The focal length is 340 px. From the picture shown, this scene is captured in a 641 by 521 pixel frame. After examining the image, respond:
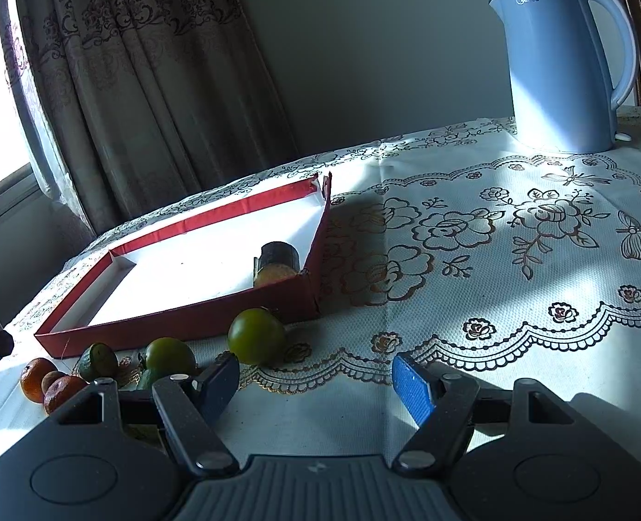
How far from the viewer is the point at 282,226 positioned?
1.206 feet

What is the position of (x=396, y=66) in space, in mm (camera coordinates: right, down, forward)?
(258, -664, 1028)

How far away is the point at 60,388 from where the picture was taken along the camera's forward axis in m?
0.186

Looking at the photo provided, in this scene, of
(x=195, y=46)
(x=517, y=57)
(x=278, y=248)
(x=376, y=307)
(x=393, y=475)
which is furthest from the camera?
(x=195, y=46)

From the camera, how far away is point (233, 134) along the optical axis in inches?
46.10

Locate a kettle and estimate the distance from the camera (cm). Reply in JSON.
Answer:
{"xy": [559, 62], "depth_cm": 29.1}

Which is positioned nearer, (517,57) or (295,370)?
(295,370)

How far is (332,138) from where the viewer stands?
49.94 inches

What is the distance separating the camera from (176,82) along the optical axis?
0.891 meters

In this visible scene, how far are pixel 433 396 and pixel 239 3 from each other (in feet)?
4.917

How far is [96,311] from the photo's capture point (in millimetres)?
349

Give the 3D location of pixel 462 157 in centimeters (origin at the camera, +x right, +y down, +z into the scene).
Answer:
(18.4, -13.5, 40.9)

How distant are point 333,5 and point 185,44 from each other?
535mm

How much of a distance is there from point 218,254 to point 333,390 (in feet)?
0.772

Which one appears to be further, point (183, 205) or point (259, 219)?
point (183, 205)

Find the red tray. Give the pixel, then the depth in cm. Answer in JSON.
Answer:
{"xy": [189, 313], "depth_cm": 22.5}

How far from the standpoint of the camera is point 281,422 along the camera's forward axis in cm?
16.2

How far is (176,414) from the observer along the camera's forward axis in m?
0.070

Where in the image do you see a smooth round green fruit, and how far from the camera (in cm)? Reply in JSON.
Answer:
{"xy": [255, 336], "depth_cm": 19.1}

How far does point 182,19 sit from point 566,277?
4.310 feet

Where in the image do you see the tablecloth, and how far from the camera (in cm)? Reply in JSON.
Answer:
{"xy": [481, 255], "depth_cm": 22.6}
